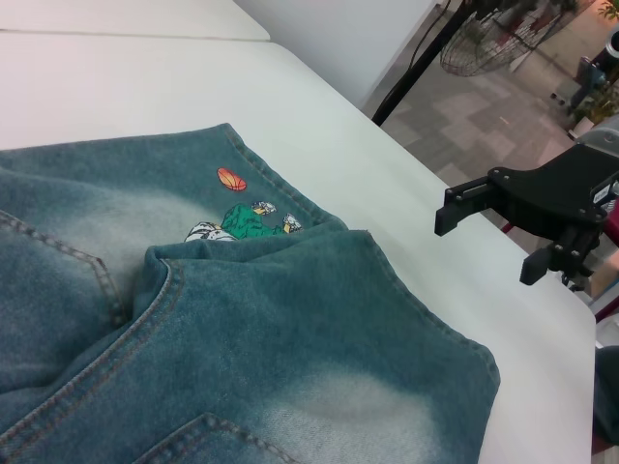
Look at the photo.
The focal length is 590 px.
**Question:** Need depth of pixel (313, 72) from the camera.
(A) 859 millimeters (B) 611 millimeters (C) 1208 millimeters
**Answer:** A

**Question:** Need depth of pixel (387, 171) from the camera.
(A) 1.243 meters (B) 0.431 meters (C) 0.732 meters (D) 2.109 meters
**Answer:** C

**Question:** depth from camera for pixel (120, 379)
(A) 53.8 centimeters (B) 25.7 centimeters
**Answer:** B

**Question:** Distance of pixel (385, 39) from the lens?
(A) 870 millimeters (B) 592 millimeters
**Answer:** A

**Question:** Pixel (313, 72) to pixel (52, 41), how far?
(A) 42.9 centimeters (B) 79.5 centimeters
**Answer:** A

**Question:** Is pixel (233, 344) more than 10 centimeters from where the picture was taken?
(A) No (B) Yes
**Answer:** B

